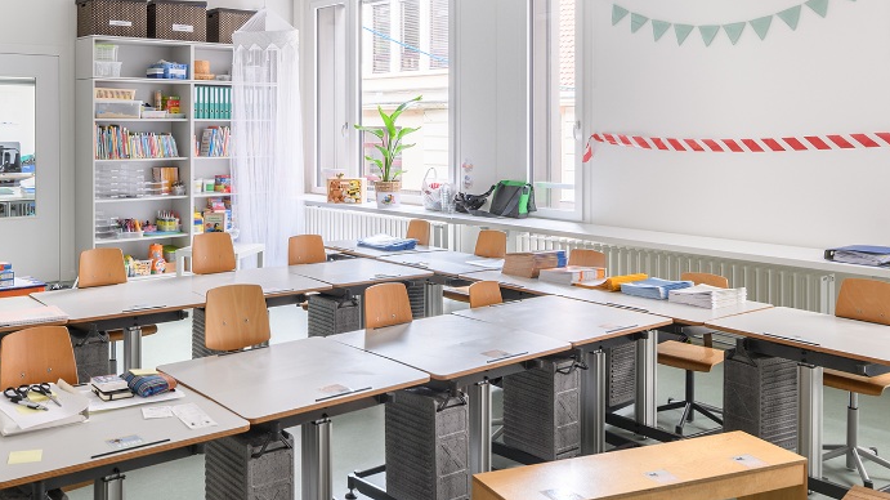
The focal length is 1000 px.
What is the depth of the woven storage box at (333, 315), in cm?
634.8
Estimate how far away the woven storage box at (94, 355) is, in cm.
527.0
